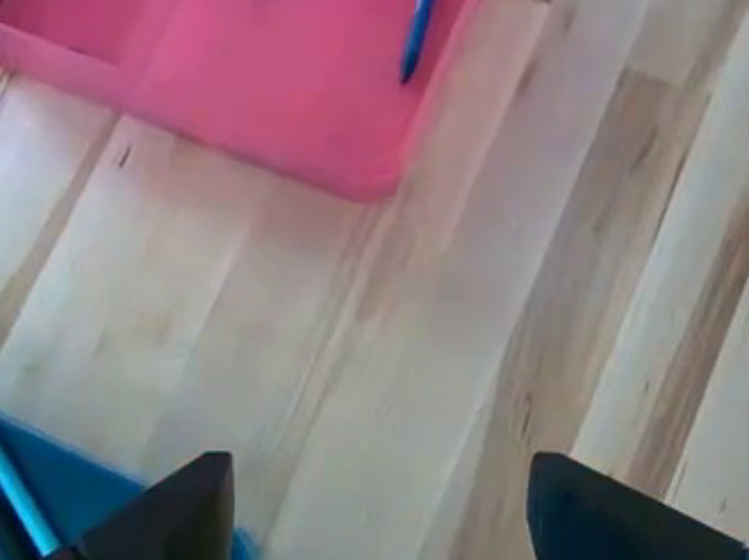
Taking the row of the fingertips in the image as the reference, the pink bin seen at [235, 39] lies above it.
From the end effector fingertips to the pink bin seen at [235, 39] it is 337 millimetres.
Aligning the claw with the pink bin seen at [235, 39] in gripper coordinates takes 60 millimetres left and 83 millimetres up.
